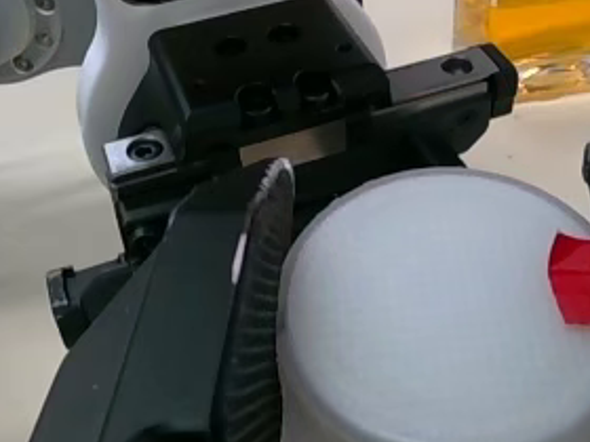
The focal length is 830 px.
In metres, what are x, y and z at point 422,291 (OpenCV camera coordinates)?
(0.013, 0.007, 0.083)

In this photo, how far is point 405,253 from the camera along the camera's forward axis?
87 millimetres

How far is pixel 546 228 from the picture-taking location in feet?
0.281

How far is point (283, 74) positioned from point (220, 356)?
7.7 centimetres

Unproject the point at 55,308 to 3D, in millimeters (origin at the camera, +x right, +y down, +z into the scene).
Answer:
(-37, 13, 135)

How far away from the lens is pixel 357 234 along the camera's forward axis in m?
0.090

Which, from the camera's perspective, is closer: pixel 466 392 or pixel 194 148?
pixel 466 392

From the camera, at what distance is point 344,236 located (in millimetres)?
91

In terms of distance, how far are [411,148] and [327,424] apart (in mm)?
74

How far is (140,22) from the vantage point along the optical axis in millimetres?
138

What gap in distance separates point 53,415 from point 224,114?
0.238ft

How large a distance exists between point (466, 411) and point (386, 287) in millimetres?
15

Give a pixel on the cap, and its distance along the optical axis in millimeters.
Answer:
(447,339), 79 millimeters

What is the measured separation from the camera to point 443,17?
17.89 inches

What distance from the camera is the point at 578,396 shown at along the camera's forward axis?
77mm

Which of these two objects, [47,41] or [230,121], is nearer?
[230,121]

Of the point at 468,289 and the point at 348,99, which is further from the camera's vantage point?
the point at 348,99

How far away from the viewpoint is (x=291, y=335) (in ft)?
0.281
